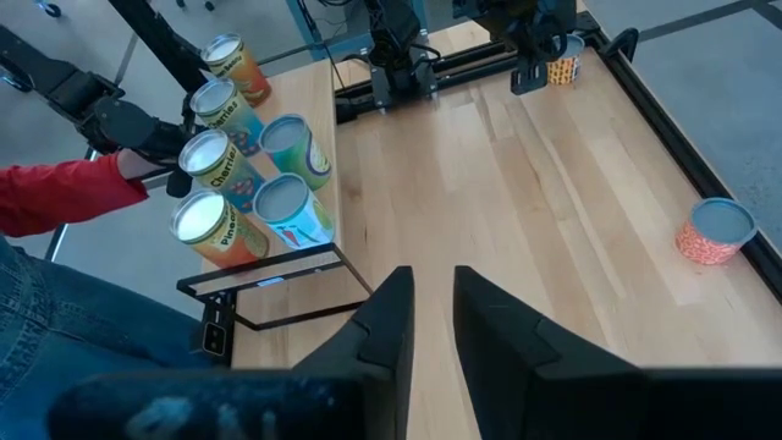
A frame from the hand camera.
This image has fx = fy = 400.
Question: Which side of the photo, top or bottom, should a crop start from so that the green-labelled can located at (286, 205) disappears before the orange pineapple can located at (226, 55)?
(A) top (B) bottom
Answer: B

Question: If the photo is revealed on screen with an upward wipe, which of the green-labelled can located at (286, 205) or the orange pineapple can located at (226, 55) shows up first?
(A) the green-labelled can (B) the orange pineapple can
Answer: A

Question: If the goal is to get the orange pineapple can located at (226, 55) farther from the photo's vertical midline, should I tap its left or right side?
(A) right (B) left
Answer: A

